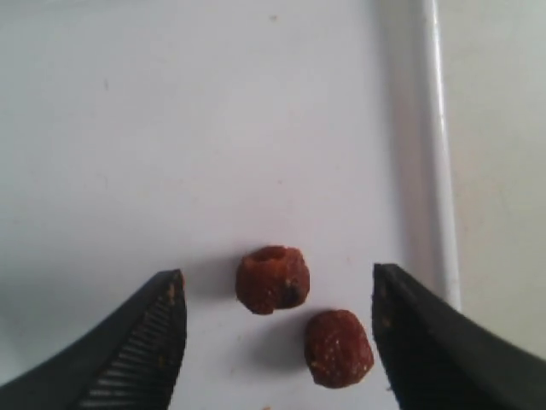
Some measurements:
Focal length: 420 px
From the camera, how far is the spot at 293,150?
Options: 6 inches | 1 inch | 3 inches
6 inches
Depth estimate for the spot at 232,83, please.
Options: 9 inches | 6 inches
6 inches
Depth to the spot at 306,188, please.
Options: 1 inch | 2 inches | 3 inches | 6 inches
6 inches
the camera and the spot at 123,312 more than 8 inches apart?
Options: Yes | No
No
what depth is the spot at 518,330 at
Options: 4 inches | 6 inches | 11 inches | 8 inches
8 inches
